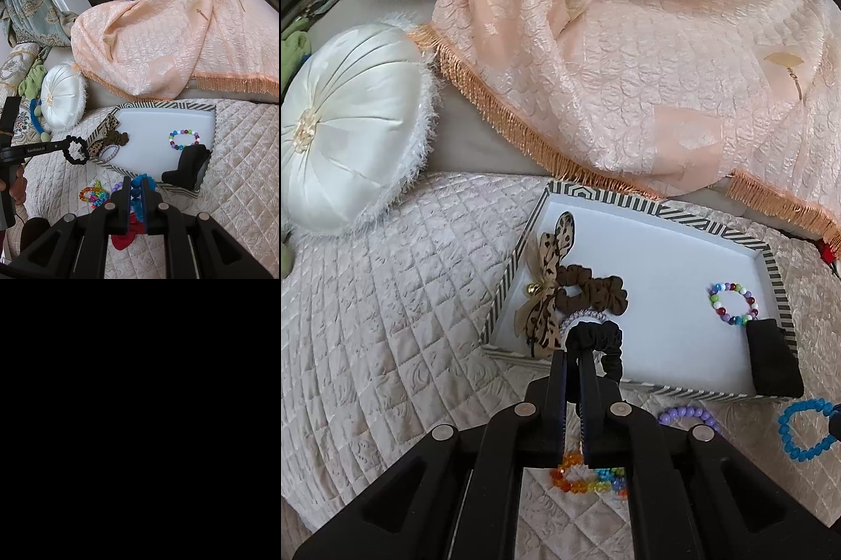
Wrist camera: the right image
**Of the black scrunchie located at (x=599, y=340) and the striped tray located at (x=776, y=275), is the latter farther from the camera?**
yes

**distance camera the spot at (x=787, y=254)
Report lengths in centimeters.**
The spot at (x=787, y=254) sits 34.6 centimeters from the camera.

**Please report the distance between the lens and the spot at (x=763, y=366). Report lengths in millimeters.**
From the viewpoint of this photo, the spot at (x=763, y=366) is 202 millimeters away.

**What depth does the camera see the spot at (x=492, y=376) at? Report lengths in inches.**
From the lens, the spot at (x=492, y=376) is about 8.7 inches away.

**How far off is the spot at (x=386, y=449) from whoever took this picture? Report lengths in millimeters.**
Along the camera's viewing axis, the spot at (x=386, y=449) is 166 millimeters out.

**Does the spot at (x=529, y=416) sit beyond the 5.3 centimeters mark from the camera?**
yes

